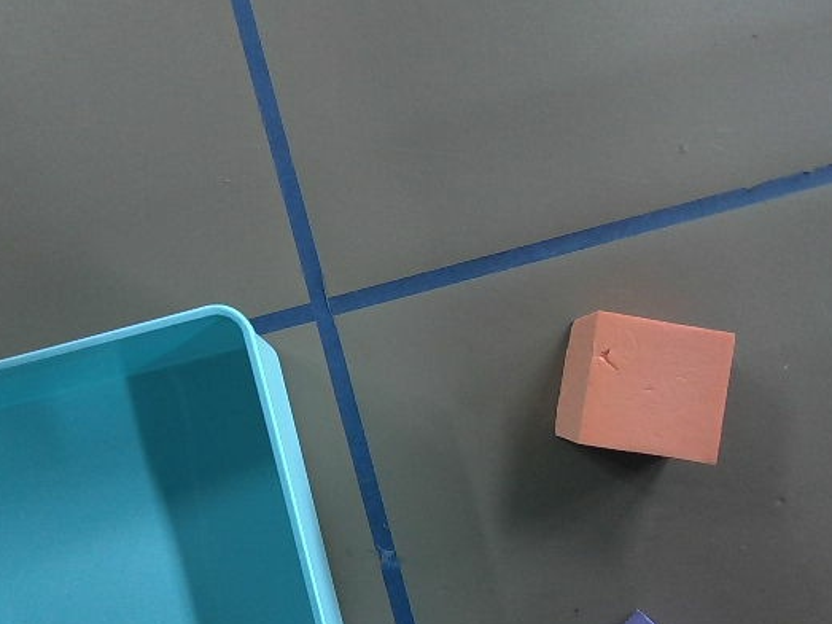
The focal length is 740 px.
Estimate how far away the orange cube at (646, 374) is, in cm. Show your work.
Physical size ≈ 5.9 cm
Edges: (634, 451), (655, 321)
Apparent size = sqrt((655 - 634)^2 + (451 - 321)^2) = 132 px
Distance = focal length * physical size / apparent size = 740 * 5.9 / 132 = 33.1 cm
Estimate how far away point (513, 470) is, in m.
0.390
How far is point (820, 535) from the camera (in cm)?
38.9
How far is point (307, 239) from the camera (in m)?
0.393
